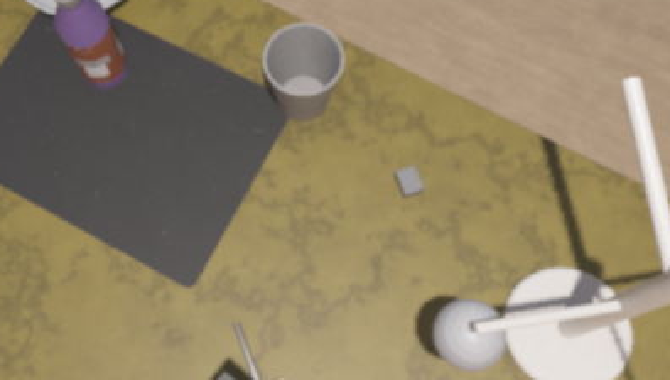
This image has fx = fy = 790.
- range to the bottle seen at (88,36): 858 mm
- camera depth of the hex key seen at (252,363): 887 mm
- viewer distance to pixel (297,115): 957 mm
- viewer distance to the cup seen at (302,70): 983 mm
